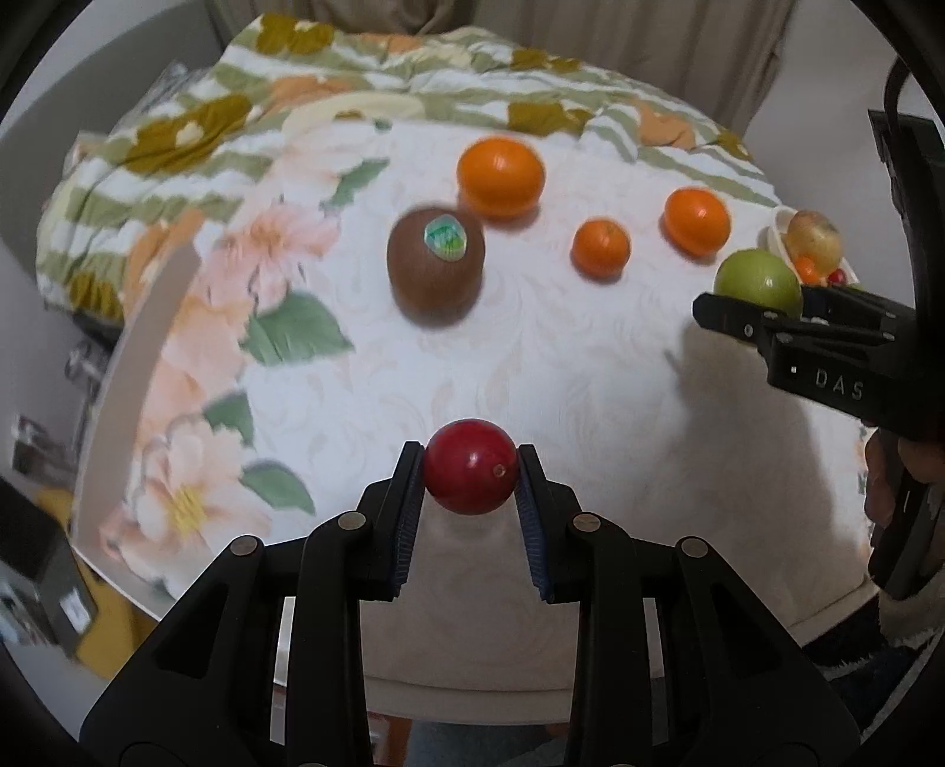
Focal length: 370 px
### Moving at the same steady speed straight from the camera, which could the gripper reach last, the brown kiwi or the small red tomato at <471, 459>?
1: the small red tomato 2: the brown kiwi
2

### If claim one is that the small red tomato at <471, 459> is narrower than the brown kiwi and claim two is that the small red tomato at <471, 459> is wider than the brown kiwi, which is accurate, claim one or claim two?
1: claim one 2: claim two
1

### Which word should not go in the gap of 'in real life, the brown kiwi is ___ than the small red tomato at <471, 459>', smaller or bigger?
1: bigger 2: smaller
2

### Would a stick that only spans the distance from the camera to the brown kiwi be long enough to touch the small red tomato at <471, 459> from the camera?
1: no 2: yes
2

